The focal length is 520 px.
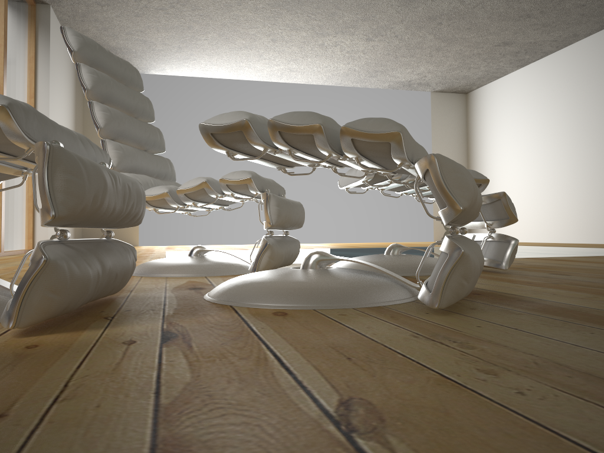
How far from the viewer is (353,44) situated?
6.37m

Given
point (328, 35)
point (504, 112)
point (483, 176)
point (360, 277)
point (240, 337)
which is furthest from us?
point (504, 112)

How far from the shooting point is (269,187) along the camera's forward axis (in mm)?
2096

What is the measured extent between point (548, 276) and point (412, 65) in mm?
5920

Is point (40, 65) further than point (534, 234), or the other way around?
point (534, 234)

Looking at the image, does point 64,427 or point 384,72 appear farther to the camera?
point 384,72

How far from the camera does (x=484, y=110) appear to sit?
27.0 ft

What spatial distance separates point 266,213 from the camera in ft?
6.04

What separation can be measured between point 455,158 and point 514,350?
27.3 ft

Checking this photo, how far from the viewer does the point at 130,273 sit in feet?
4.05

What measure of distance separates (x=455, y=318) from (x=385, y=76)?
7155 millimetres

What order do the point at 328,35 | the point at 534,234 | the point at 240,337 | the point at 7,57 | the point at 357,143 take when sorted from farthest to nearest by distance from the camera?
the point at 534,234 > the point at 328,35 > the point at 7,57 > the point at 357,143 > the point at 240,337

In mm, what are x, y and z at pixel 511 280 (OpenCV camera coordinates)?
(657, 219, 1642)

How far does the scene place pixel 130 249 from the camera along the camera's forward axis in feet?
4.23

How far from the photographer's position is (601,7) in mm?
5397

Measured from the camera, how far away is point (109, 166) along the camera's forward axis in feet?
4.34

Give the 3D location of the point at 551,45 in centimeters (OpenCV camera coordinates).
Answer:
(309, -205, 646)

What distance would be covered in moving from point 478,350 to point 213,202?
1.44 meters

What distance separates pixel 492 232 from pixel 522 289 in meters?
0.68

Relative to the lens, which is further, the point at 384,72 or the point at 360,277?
the point at 384,72

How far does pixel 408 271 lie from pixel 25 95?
4.39 m

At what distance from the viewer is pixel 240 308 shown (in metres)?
1.09

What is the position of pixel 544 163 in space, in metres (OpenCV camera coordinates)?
(3.20, -0.63, 6.90)
